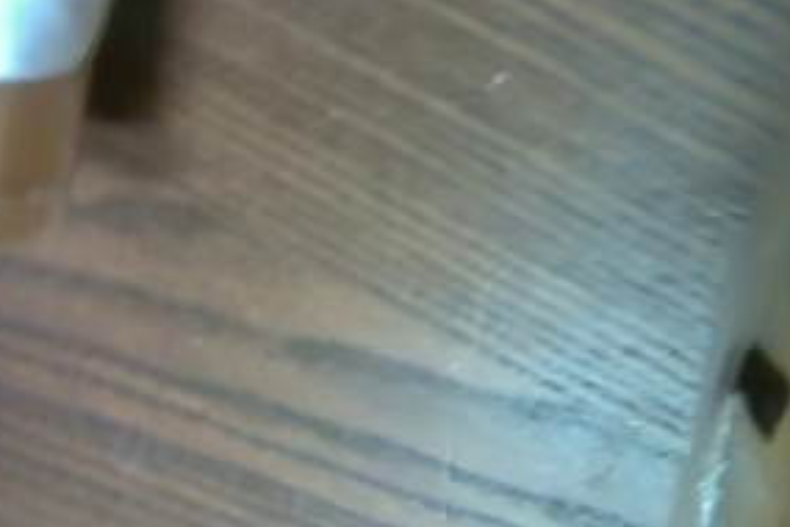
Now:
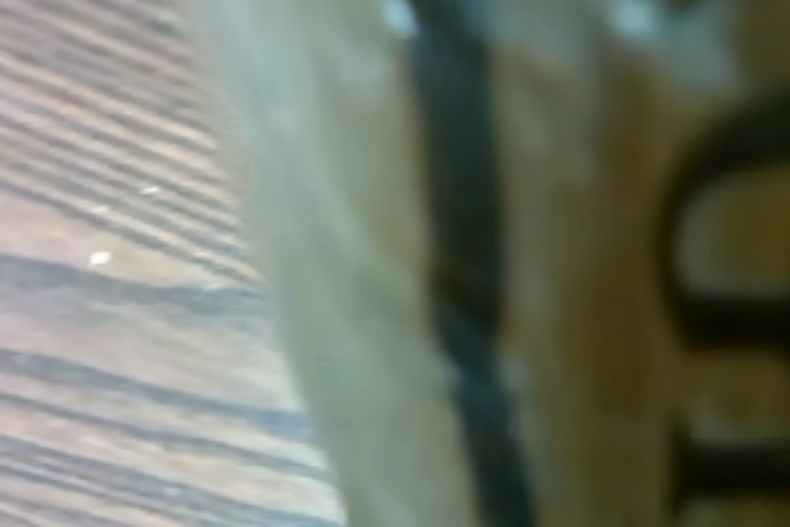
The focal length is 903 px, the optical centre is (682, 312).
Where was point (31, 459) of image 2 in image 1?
[323, 515]
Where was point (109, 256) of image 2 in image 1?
[464, 365]
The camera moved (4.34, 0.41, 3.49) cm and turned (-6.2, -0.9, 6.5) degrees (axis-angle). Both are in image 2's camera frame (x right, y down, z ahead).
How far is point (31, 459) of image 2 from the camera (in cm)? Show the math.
In image 1: (323, 515)
Lens distortion: too large to triangulate
Depth by eye ≈ 14.7 cm
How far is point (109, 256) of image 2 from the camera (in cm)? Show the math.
In image 1: (464, 365)
Lens distortion: small
Corrected for the turn = (464, 365) rotated by (6.2, 0.9, -6.5) degrees = (481, 291)
Disparity in x = 481 - 109 = 372 px
Pixels from centre = 481 - 682 = -201 px
Depth = (focal length × move right - pixels from centre × move ahead) / disparity = (903 × 4.34 - (-201) × 3.49) / 372 = (3919.02 - (-701.49)) / 372 = 4620.51 / 372 = 12.4 cm
